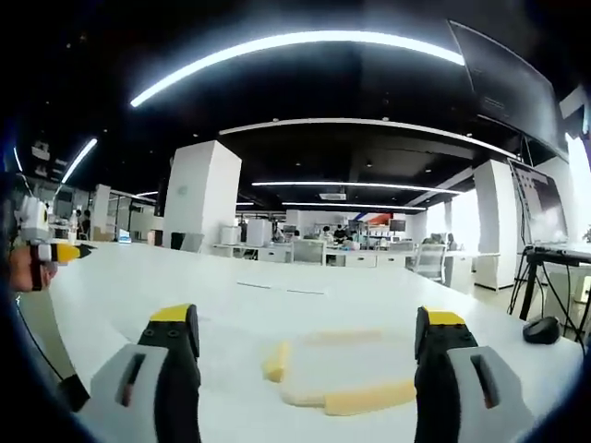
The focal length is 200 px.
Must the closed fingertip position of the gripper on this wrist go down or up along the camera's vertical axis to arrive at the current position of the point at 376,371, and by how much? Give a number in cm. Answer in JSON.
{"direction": "down", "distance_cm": 12.8}

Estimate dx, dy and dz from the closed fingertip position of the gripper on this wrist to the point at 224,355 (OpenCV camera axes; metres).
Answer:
(-0.119, 0.119, 0.074)

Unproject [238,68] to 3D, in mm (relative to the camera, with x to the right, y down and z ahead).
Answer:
(-847, -1991, 1774)

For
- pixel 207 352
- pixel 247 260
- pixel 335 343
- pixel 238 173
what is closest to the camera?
pixel 207 352

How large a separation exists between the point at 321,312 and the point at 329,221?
519.5cm

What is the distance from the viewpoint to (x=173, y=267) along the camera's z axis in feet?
2.38

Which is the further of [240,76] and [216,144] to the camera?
[216,144]

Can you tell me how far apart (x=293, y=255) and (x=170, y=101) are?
313.4 cm

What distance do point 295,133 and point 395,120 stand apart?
176.9 centimetres

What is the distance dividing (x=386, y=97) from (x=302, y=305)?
2882 millimetres

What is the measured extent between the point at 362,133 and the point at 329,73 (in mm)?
1366

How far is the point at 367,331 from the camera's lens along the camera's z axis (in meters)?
0.30

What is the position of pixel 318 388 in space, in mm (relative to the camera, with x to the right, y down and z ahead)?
(14, 178, 158)

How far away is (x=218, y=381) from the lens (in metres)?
0.15

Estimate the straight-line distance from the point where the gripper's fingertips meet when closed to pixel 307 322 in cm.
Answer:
25.9

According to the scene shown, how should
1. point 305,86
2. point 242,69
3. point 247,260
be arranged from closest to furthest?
point 247,260 → point 242,69 → point 305,86

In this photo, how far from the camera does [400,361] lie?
0.641ft

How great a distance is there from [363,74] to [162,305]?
108.82 inches

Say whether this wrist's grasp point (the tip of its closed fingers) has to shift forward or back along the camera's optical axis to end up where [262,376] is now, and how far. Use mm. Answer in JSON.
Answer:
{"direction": "forward", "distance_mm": 45}

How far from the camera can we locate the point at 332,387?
15.9 cm

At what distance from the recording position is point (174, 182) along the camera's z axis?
316.0cm

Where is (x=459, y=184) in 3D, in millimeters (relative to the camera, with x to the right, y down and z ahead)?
(4394, -1179, 4207)

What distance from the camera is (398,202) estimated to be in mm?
5437

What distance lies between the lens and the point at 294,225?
18.673ft

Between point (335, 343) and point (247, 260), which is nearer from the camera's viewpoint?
point (335, 343)

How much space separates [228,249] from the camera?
124.05 inches

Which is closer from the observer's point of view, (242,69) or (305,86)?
(242,69)
